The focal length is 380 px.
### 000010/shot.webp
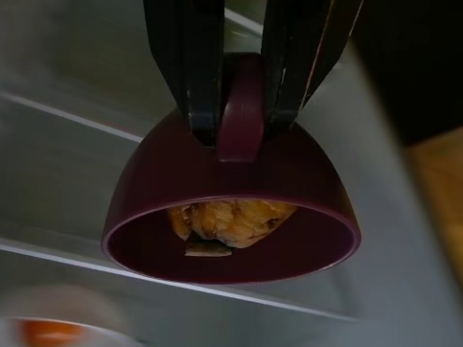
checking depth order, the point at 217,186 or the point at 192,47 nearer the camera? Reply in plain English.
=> Of the point at 217,186 and the point at 192,47, the shallower in depth is the point at 192,47.
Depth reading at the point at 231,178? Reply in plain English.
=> The point at 231,178 is at a depth of 9.1 cm.
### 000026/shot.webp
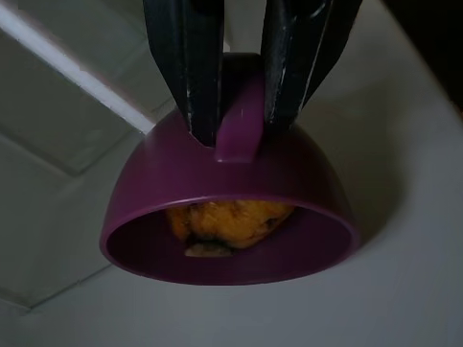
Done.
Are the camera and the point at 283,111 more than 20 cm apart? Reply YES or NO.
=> NO
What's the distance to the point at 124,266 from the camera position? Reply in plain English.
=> The point at 124,266 is at a depth of 15.4 cm.
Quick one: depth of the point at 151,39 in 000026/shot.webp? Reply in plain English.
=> The estimated depth of the point at 151,39 in 000026/shot.webp from the camera is 7.1 cm.
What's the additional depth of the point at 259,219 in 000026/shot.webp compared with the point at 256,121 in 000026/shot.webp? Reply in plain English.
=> The point at 259,219 in 000026/shot.webp is more remote from the camera than the point at 256,121 in 000026/shot.webp by 5.8 cm.
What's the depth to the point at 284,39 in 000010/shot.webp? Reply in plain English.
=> The camera is separated from the point at 284,39 in 000010/shot.webp by 7.2 cm.
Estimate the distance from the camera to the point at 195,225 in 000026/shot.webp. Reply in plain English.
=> The camera is separated from the point at 195,225 in 000026/shot.webp by 15.3 cm.
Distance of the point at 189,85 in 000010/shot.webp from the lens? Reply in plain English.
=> Looking through the camera, the point at 189,85 in 000010/shot.webp is about 7.4 cm away.
